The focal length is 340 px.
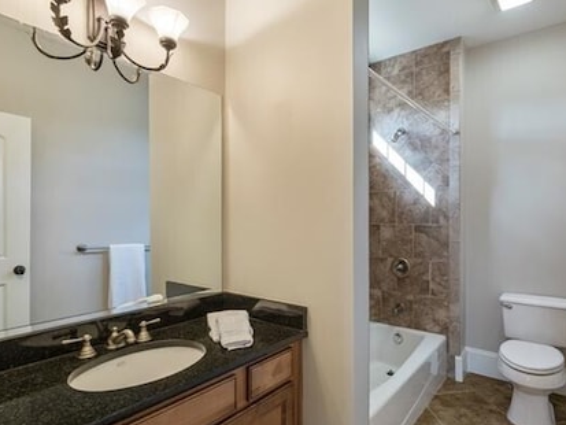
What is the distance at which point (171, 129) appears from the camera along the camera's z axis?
177 cm

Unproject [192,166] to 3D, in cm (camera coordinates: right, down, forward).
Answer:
(-46, -24, 188)

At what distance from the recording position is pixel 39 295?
1.40 m

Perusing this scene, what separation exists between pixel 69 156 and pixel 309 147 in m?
0.97

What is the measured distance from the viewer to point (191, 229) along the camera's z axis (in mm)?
1865

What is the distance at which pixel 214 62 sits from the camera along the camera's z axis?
1.91 m

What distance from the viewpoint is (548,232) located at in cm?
237

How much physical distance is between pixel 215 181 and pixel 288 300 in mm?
759

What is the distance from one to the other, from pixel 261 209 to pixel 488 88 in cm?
225

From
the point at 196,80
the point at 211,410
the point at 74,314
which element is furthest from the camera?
the point at 196,80

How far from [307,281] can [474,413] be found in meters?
1.67

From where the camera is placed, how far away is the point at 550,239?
236cm

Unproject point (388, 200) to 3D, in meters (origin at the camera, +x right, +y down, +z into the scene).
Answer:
(0.95, -0.10, 2.96)

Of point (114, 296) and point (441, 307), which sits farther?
point (441, 307)

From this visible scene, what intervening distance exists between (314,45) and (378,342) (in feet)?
7.95

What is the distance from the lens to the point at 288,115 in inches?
64.9

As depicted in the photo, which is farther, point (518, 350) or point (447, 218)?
point (447, 218)

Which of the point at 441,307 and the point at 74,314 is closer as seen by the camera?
the point at 74,314

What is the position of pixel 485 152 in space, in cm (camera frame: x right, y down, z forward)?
(169, -49, 266)

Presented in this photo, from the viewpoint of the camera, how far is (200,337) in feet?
5.01

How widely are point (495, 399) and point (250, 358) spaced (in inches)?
81.8

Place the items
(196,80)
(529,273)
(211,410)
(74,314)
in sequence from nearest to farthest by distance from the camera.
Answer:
(211,410) < (74,314) < (196,80) < (529,273)

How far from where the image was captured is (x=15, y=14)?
1336mm
